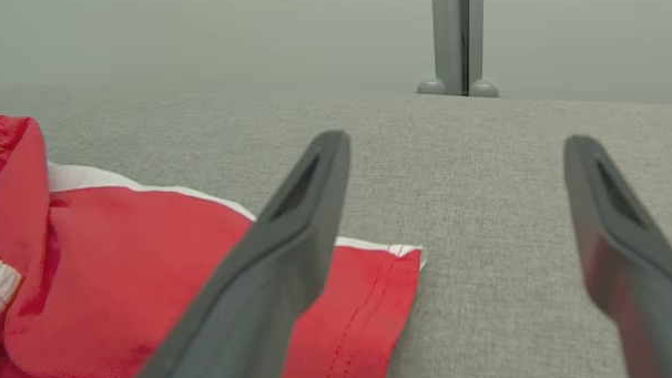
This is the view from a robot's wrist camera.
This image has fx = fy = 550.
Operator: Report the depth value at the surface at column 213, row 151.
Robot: The camera is 37 centimetres from the surface at column 213, row 151.
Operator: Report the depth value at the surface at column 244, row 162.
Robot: The camera is 36 centimetres from the surface at column 244, row 162.
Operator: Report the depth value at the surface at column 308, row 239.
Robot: The camera is 8 centimetres from the surface at column 308, row 239.
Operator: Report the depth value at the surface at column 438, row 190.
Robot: The camera is 30 centimetres from the surface at column 438, row 190.
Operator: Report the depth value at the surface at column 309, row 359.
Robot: The camera is 19 centimetres from the surface at column 309, row 359.
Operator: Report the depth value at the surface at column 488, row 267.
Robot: The camera is 25 centimetres from the surface at column 488, row 267.
